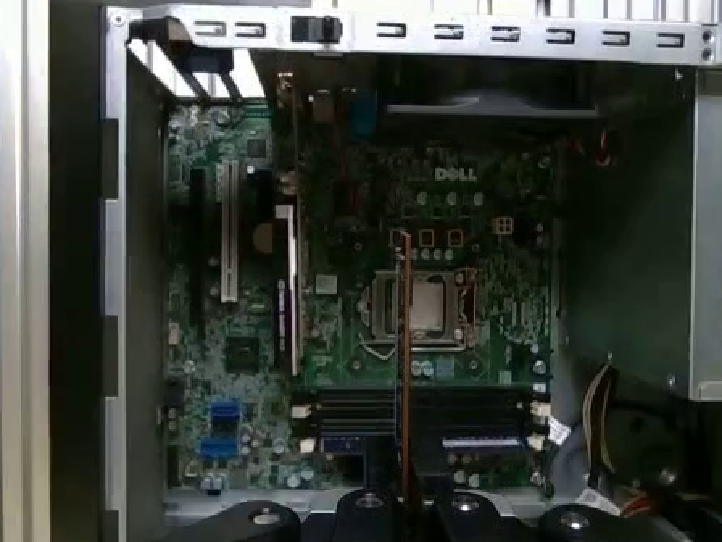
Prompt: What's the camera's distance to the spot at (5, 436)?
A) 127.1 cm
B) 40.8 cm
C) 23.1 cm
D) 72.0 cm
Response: B

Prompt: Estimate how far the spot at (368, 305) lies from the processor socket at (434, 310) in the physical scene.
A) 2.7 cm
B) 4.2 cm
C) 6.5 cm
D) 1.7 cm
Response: B

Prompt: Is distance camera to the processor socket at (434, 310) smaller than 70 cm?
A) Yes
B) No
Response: A

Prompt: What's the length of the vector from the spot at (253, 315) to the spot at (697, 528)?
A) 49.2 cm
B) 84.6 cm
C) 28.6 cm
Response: C

